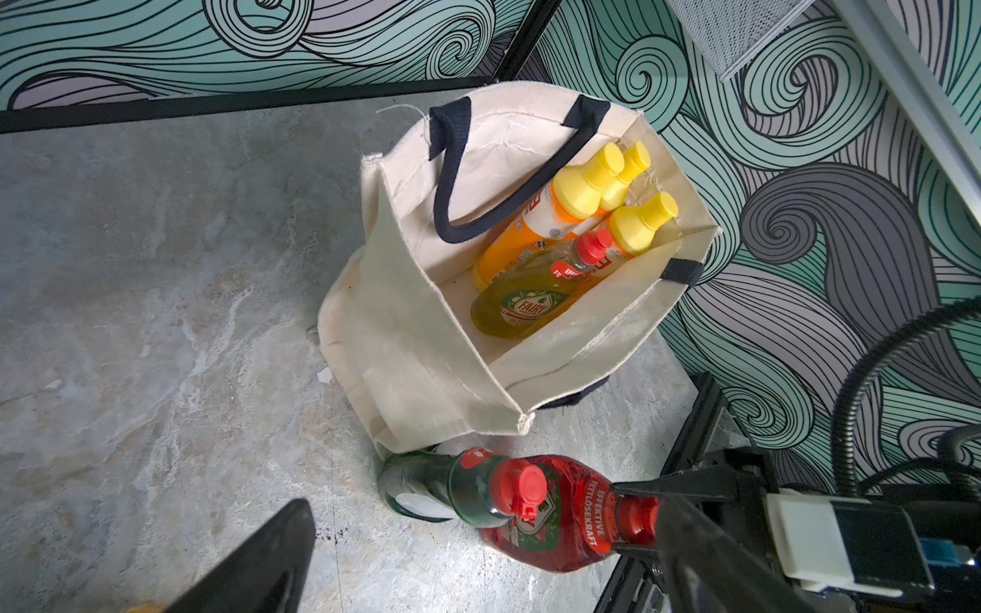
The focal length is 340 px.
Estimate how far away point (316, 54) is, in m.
0.463
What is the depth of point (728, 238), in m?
0.608
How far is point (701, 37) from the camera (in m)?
0.457
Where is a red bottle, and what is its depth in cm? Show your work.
Position in the image: (587, 518)
Opposite edges: (550, 570), (596, 472)
Apparent span = √((596 − 550)² + (570 − 472)²) = 108 px
Actual span ≈ 8.9 cm
Distance = focal length × actual span ÷ apparent span = 340 × 8.9 ÷ 108 = 28.0 cm
